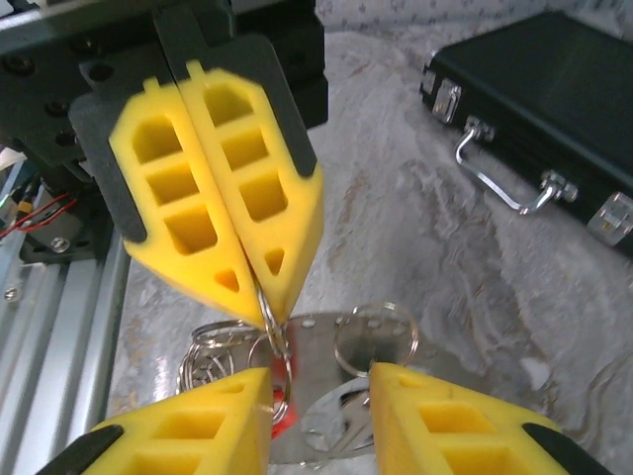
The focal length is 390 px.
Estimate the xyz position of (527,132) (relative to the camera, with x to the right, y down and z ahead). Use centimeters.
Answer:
(18.9, -9.5, 34.6)

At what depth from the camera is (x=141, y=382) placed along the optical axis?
0.865 ft

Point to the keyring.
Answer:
(264, 309)

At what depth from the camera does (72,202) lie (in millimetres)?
348

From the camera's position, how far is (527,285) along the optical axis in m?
0.307

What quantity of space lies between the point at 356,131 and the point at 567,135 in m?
0.201

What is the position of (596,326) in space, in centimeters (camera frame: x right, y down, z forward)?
(20.8, 6.6, 28.6)

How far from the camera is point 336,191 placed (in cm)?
37.3

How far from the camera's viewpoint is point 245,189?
0.311ft

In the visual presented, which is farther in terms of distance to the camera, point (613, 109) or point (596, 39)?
point (596, 39)

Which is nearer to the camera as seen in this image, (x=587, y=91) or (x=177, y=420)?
(x=177, y=420)

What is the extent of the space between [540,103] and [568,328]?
20.3cm

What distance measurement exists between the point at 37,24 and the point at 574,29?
0.531 m

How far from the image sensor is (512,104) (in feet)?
1.159

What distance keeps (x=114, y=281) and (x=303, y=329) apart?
0.849ft

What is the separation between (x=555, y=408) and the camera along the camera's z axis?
0.251 meters

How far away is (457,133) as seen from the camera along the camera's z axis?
1.396ft

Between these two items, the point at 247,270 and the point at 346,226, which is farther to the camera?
the point at 346,226
